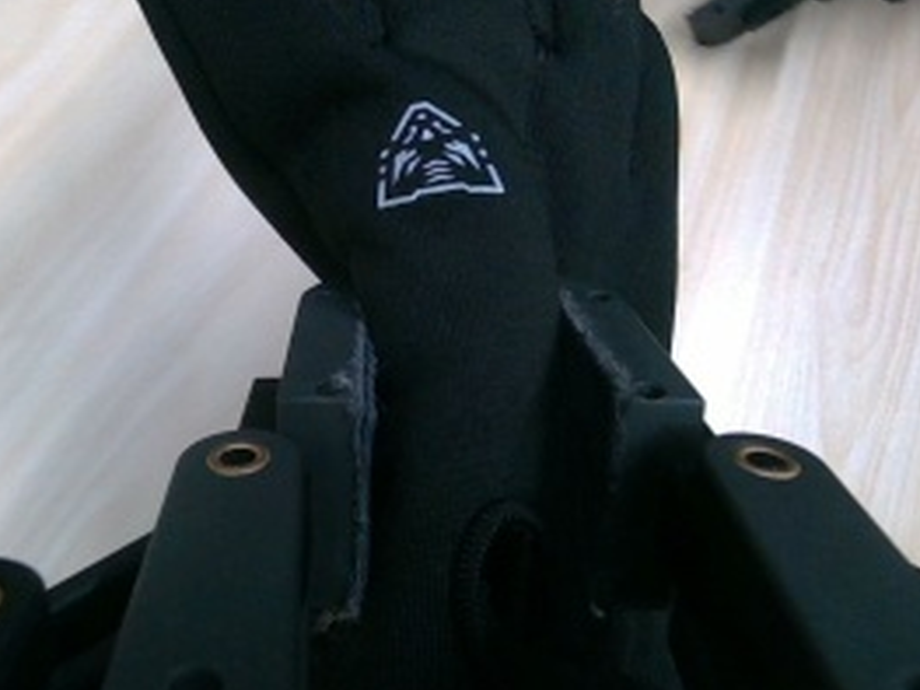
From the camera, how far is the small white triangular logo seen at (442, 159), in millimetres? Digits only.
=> 97
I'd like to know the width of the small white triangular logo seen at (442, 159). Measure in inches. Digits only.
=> 0.5
